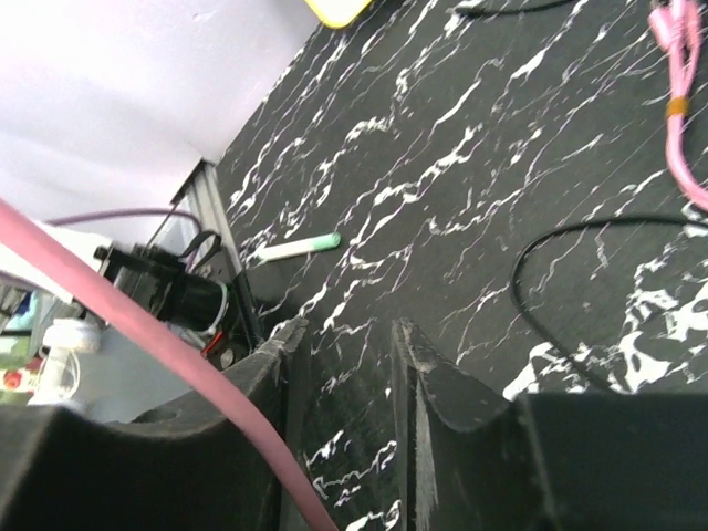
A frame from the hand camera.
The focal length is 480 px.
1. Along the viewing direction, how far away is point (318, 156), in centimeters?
54.6 centimeters
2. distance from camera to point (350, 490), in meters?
0.349 meters
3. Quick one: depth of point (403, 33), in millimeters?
516 millimeters
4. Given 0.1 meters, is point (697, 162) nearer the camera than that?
no
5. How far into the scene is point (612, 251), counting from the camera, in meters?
0.278 meters
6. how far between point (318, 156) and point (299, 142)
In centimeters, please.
5.5 centimeters
